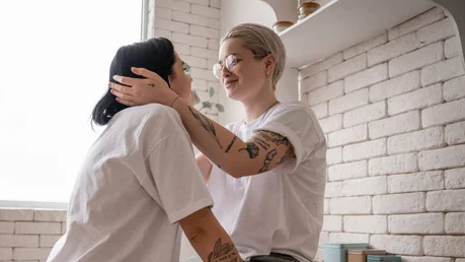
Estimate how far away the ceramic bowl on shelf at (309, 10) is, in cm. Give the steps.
Edge pixels: (298, 17), (319, 3)
Real size ≈ 11.0 cm
Apparent size = √((319 - 298)² + (17 - 3)²) = 25 px
Focal length ≈ 460 px
Depth = focal length × real size / apparent size = 460 × 11.0 / 25 = 202.4 cm
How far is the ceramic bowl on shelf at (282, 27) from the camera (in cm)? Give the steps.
Edge pixels: (275, 32), (292, 21)
Real size ≈ 9.4 cm
Apparent size = √((292 - 275)² + (32 - 21)²) = 20 px
Depth = focal length × real size / apparent size = 460 × 9.4 / 20 = 216.2 cm
